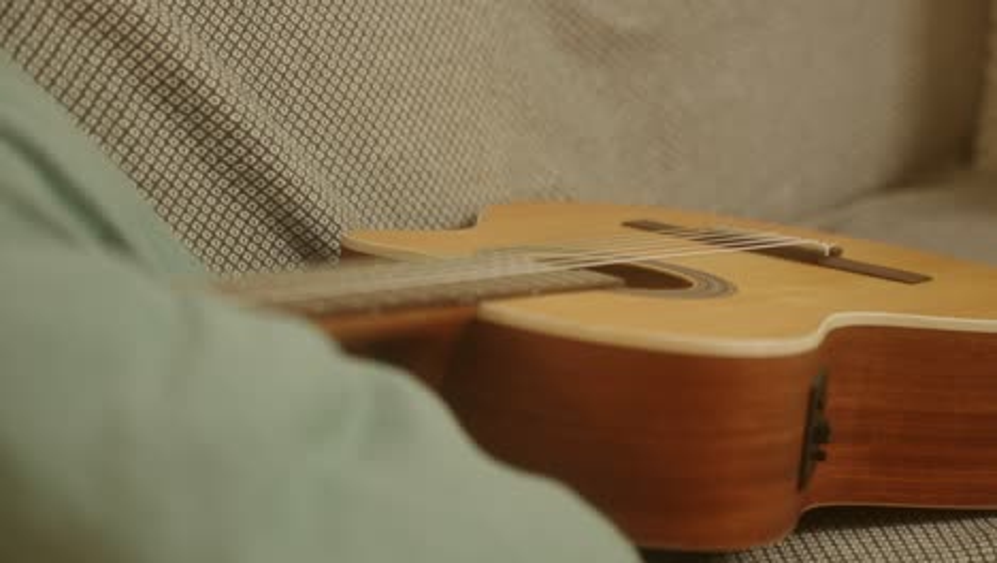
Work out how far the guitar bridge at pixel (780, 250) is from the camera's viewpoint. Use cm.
Estimated at 118.5cm.

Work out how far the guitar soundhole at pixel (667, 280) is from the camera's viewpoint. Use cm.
Estimated at 106.6cm.

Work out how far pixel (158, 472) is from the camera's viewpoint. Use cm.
Estimated at 69.5cm.

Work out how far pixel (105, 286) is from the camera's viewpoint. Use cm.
Estimated at 73.0cm.

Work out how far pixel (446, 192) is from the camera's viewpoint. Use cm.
Estimated at 124.9cm.

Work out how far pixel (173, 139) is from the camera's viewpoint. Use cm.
Estimated at 109.1cm.

